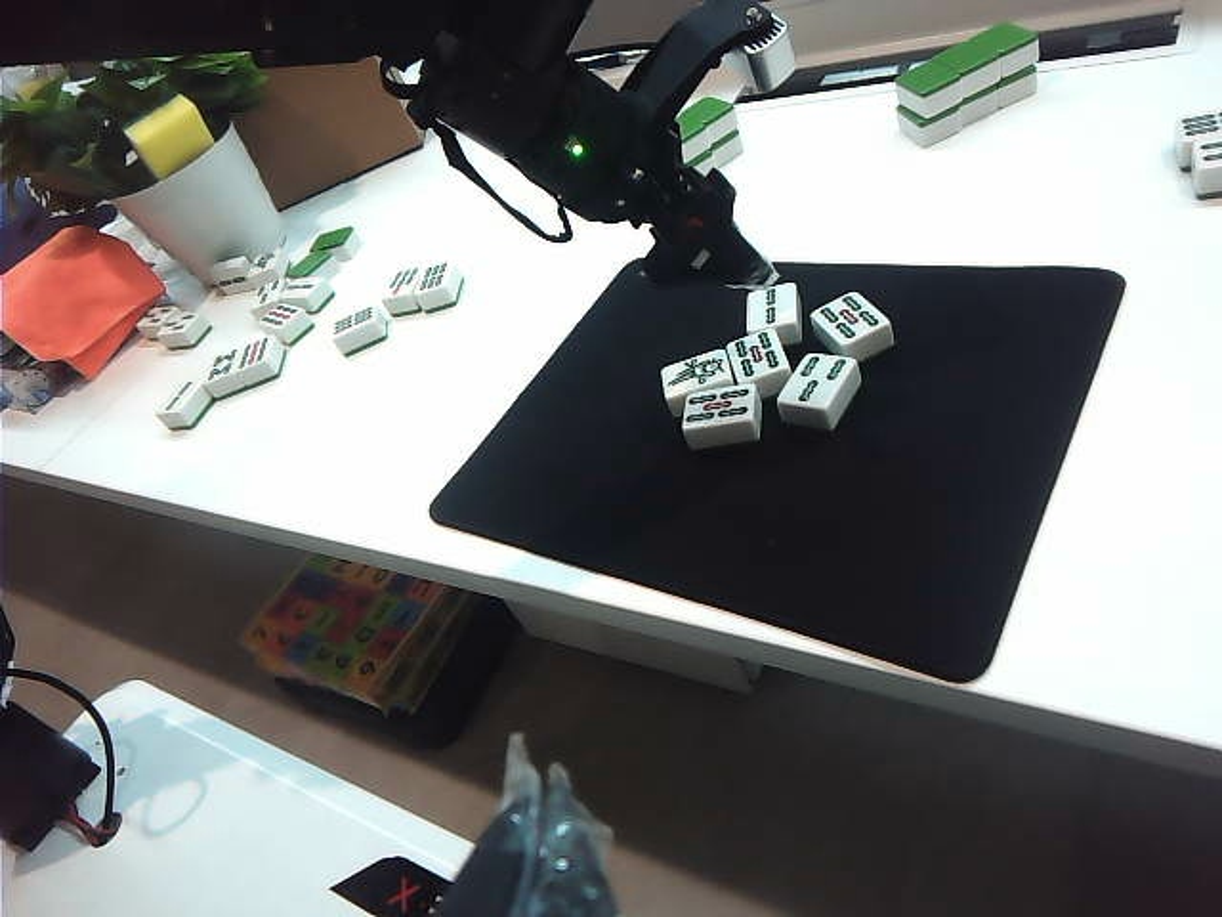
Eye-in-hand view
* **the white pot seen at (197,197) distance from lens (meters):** 0.93
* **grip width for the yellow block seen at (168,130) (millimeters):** 76
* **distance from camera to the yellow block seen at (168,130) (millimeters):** 896
